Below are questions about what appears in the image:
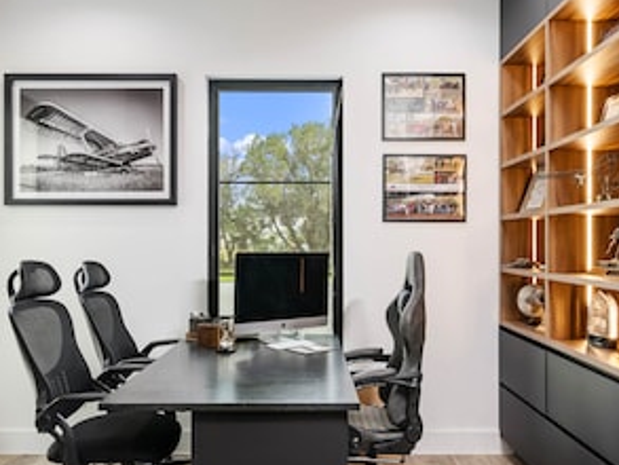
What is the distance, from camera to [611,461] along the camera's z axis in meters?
2.35

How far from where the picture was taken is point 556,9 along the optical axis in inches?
115

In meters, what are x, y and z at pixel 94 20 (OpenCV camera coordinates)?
(-1.38, -1.36, 3.94)

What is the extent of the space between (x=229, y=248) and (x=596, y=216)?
222 cm

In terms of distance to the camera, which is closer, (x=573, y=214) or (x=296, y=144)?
(x=573, y=214)

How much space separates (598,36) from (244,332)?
2377 mm

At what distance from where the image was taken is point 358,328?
3.91 meters

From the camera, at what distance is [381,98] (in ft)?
12.9

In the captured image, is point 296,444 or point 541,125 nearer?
point 296,444

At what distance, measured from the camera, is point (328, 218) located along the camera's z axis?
13.4 feet

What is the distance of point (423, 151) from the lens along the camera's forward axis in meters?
3.91

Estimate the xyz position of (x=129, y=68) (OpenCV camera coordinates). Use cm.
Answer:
(-114, -105, 393)

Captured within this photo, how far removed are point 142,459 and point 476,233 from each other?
96.9 inches

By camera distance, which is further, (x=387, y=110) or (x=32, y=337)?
(x=387, y=110)

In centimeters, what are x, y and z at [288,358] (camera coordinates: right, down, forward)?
(-10, 58, 284)

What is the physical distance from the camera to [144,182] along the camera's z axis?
390 cm

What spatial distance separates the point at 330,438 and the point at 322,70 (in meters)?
2.56

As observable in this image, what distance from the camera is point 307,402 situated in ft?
6.64

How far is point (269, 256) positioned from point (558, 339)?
5.13ft

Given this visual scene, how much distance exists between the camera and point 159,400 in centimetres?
202

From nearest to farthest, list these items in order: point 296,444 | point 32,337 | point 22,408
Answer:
point 296,444, point 32,337, point 22,408

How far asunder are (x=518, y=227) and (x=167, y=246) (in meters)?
2.22

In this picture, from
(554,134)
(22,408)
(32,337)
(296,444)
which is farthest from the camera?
(22,408)
